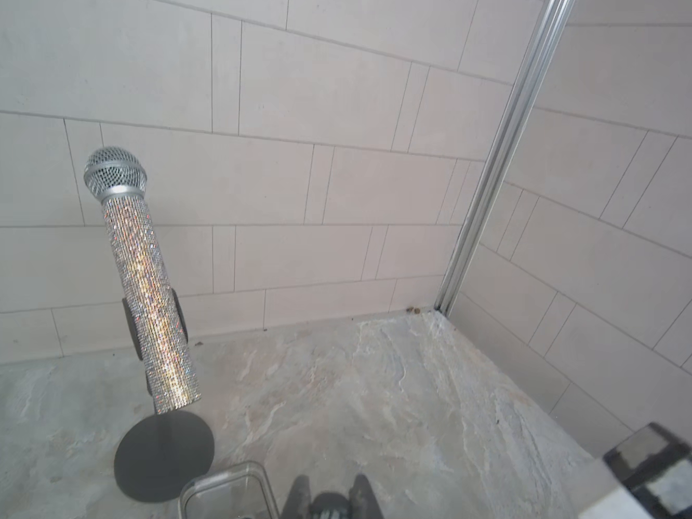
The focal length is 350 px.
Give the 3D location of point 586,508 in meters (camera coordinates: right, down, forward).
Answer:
(0.094, 0.091, 0.133)

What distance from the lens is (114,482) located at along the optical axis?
1.198 ft

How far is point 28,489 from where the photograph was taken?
34.2 cm

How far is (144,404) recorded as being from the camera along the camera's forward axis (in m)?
0.456

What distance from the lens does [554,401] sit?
641mm

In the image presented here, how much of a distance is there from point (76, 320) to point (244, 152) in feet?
1.134

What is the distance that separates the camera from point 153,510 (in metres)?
0.349

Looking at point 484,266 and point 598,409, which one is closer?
point 598,409

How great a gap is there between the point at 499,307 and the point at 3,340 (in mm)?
855

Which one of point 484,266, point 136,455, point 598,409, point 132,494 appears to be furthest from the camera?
point 484,266

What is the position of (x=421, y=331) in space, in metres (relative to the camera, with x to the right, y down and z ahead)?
(0.156, 0.145, 0.733)

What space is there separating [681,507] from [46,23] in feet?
1.920

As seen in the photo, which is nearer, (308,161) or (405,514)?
(405,514)

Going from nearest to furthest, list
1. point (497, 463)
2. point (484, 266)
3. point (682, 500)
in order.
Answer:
point (682, 500) < point (497, 463) < point (484, 266)

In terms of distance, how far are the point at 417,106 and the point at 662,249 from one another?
1.336ft

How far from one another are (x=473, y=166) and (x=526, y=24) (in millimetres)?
220

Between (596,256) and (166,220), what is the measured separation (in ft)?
2.217

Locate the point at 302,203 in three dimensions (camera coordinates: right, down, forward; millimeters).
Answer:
(-76, -84, 588)

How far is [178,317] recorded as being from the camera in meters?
0.306

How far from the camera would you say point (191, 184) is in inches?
19.67

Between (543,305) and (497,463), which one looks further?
(543,305)

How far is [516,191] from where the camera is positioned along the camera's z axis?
0.701m

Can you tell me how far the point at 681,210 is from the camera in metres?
0.500
